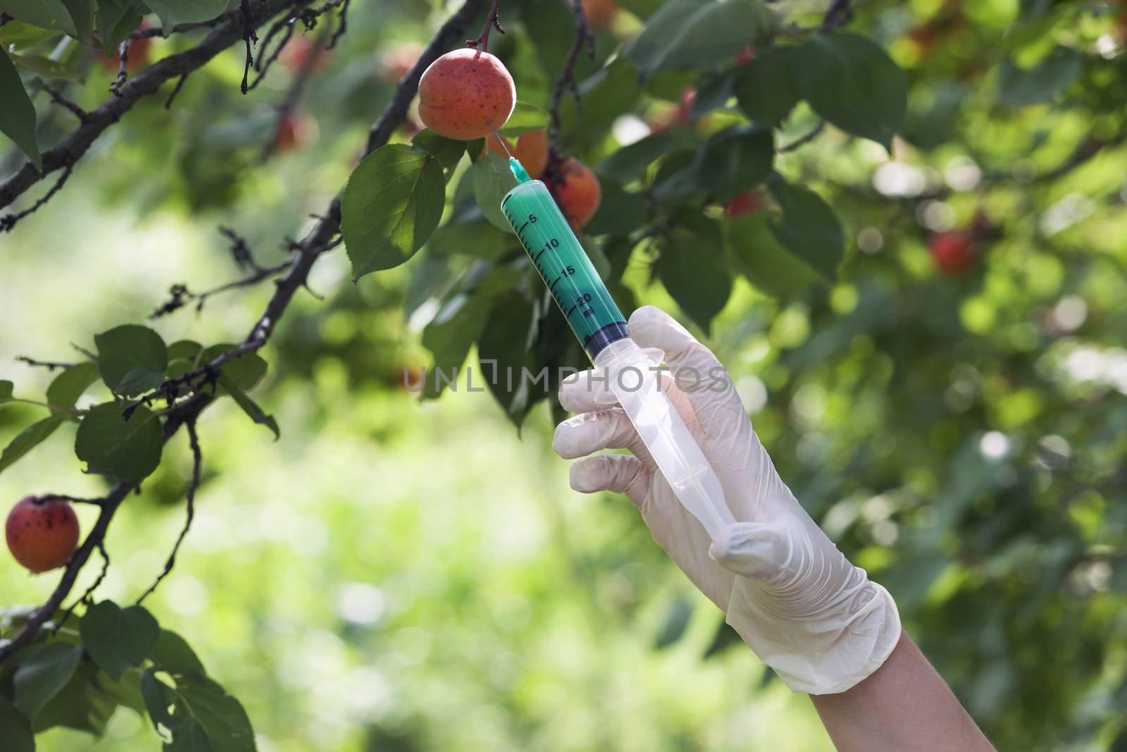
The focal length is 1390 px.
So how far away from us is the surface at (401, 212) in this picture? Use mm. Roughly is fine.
Approximately 600 millimeters
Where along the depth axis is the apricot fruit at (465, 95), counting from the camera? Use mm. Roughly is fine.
Approximately 589 millimeters
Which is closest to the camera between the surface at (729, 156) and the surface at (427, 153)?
The surface at (427, 153)
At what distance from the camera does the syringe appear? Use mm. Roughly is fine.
Approximately 647 millimeters
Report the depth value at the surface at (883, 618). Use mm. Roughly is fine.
Approximately 675 millimeters
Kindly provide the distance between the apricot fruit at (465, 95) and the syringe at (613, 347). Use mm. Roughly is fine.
Approximately 137 millimeters
